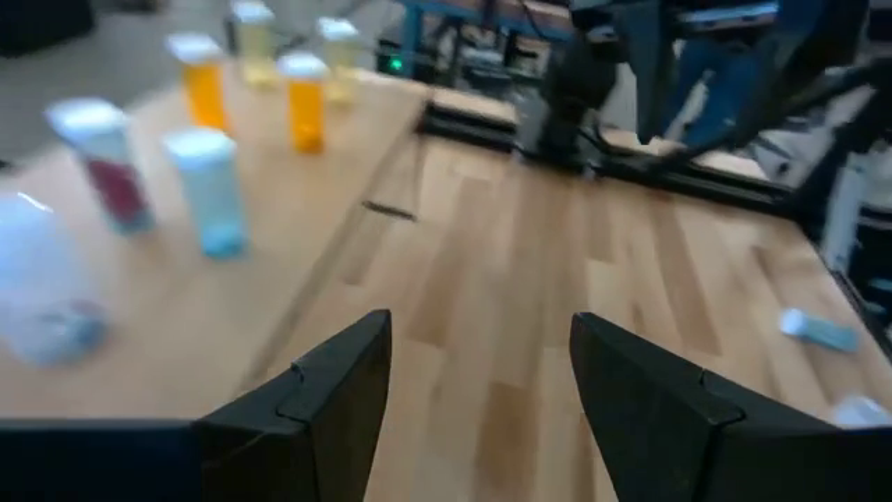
Operator: Measure the white-capped pale blue bottle at (200, 147) for me, longest side.
Robot: About 6.6 centimetres.
Operator: Estimate how far the white-capped pale blue bottle at (200, 147) lies from the yellow bottle at (301, 67) in the physical scene.
Robot: About 10.9 centimetres.
Operator: Planning a pinch grasp on the white-capped pale blue bottle at (200, 147): how wide is it?
Robot: About 2.4 centimetres.
Operator: Identify the one closer to the camera: the white-capped pale blue bottle at (200, 147) or the yellow bottle at (301, 67).
Robot: The white-capped pale blue bottle.
